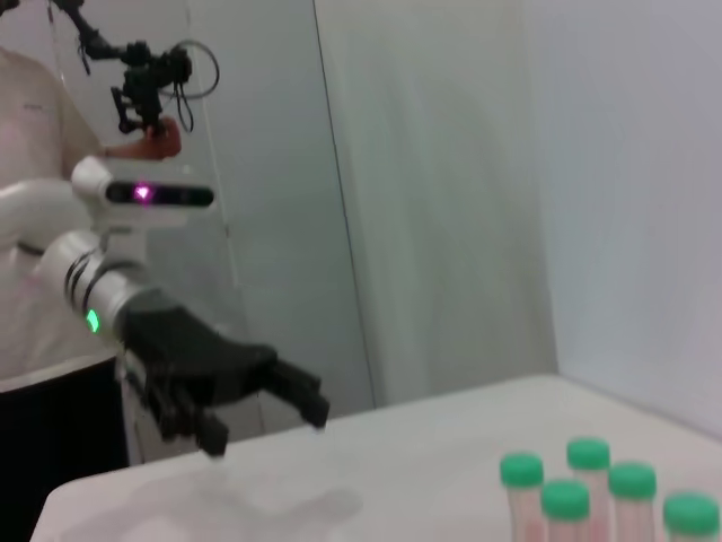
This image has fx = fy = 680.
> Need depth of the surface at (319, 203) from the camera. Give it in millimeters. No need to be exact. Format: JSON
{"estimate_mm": 2154}
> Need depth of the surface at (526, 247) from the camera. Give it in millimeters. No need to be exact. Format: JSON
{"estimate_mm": 1089}
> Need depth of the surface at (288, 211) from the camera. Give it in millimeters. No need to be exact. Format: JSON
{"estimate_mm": 2160}
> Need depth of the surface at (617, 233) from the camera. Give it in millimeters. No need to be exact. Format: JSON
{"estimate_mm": 757}
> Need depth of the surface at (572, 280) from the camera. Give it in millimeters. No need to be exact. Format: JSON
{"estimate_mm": 863}
